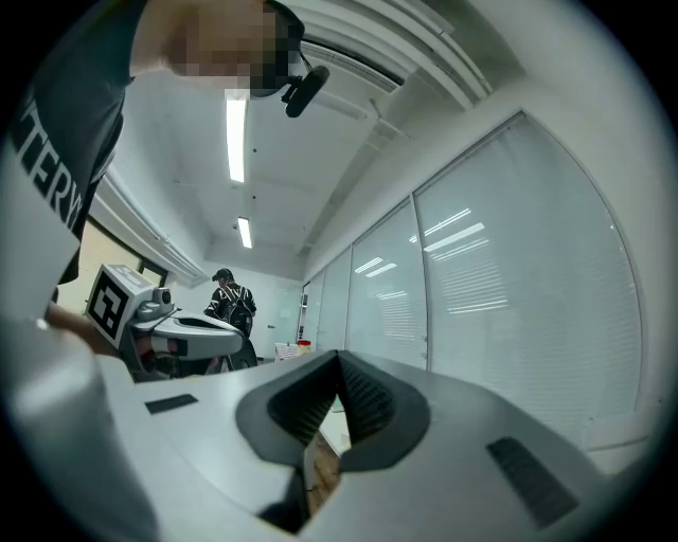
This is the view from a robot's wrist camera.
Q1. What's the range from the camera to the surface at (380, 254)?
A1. Estimated at 160.3 cm.

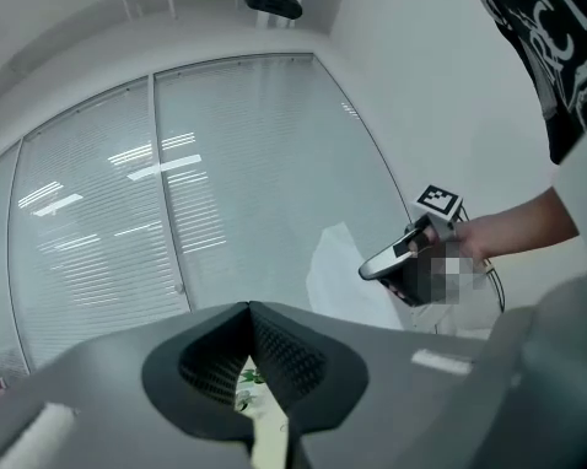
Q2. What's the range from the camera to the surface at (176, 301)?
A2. Estimated at 57.9 cm.

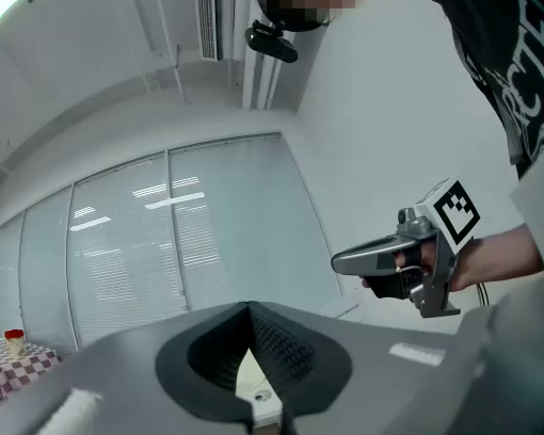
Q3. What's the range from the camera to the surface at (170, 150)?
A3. Estimated at 124.5 cm.

